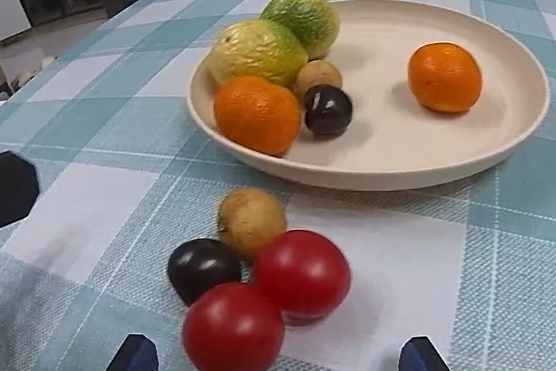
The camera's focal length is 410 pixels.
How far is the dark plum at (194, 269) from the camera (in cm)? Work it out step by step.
True size ≈ 2.5 cm
Edges: (169, 282), (235, 251)
Size in the image = √((235 − 169)² + (282 − 251)²) = 73 px
Depth = focal length × true size / size in the image = 410 × 2.5 / 73 = 14.0 cm
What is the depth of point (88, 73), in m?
0.34
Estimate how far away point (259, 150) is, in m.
0.19
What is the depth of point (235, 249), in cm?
14.7
